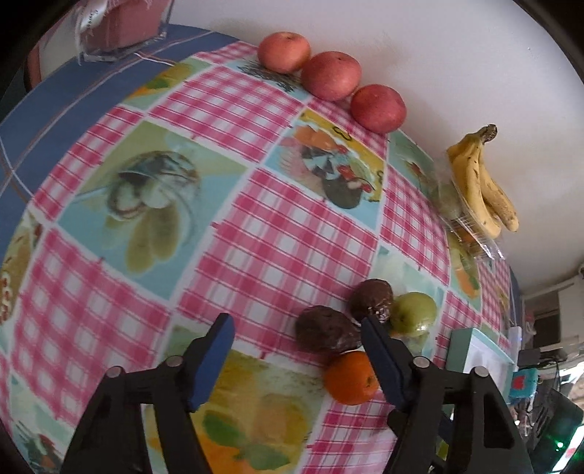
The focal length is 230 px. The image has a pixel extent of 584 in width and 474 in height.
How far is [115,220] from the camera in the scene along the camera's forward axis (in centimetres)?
10.6

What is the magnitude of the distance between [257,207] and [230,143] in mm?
59

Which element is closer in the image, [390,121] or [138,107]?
[138,107]

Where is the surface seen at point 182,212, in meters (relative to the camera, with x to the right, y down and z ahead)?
(-0.071, -0.028, 0.126)

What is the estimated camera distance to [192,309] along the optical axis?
0.375 ft

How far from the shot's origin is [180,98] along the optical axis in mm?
145

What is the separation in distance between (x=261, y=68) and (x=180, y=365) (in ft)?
0.999

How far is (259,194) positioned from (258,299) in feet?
0.236

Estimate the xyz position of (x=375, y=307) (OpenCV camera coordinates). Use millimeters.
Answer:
(50, 32, 133)

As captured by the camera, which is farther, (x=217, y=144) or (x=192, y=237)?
(x=217, y=144)

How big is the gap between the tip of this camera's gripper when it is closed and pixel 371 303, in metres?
0.048

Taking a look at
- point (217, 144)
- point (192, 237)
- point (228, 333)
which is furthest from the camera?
point (217, 144)

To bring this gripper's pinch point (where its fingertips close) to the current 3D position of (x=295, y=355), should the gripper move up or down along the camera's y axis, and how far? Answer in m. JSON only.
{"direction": "down", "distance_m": 0.027}

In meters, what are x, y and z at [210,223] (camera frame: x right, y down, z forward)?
(-0.053, -0.021, 0.132)

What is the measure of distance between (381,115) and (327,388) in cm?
27.5

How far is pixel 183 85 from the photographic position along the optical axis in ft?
0.489

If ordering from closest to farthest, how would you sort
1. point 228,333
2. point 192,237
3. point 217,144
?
point 228,333, point 192,237, point 217,144

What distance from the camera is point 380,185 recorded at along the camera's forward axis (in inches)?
8.17

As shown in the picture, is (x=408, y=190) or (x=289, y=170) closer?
(x=289, y=170)

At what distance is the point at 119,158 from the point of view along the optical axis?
114mm

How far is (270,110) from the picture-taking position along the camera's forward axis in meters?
0.177

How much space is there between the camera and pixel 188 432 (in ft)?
0.136

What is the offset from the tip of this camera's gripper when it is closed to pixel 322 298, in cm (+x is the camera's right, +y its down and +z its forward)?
(1.8, -0.7, 1.8)

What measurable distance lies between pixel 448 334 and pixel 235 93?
0.337 meters

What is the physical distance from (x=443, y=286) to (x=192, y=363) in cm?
24.2

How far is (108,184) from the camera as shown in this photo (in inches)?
4.23

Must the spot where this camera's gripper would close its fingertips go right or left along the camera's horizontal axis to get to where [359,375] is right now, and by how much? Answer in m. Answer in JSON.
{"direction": "right", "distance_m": 0.037}
